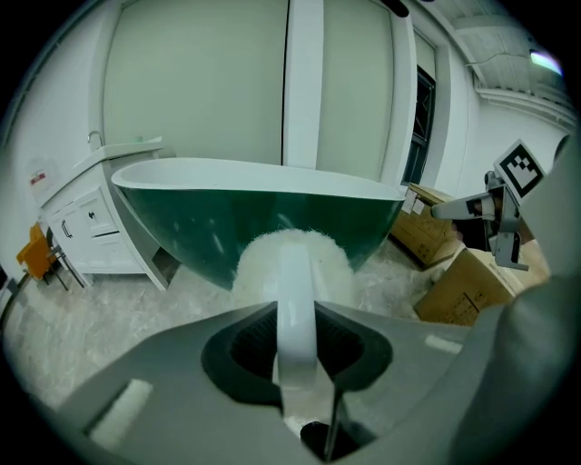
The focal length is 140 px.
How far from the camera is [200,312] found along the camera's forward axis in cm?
54.7

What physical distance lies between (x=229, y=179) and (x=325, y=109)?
85.0 cm

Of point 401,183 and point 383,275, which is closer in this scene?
point 383,275

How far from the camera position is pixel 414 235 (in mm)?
869

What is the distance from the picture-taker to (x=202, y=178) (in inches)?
24.46

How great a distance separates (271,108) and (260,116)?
0.306 ft

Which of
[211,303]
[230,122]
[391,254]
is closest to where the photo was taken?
[211,303]

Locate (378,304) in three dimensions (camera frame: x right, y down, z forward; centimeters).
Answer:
(46.4, 38.1, 63.0)

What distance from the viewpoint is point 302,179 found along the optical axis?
2.788 feet

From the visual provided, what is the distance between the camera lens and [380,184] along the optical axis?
0.749 m

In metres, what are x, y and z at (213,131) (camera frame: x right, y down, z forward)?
(-0.527, -0.694, 0.715)

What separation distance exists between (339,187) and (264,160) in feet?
1.883

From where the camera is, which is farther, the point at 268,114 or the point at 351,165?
the point at 351,165

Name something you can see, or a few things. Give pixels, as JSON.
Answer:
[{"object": "bathtub", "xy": [263, 213]}]

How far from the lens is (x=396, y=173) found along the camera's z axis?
3.311 ft

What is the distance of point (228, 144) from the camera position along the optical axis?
2.600 feet

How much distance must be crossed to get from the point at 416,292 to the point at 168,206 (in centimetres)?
118.5

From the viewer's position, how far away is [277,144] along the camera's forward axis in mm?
872
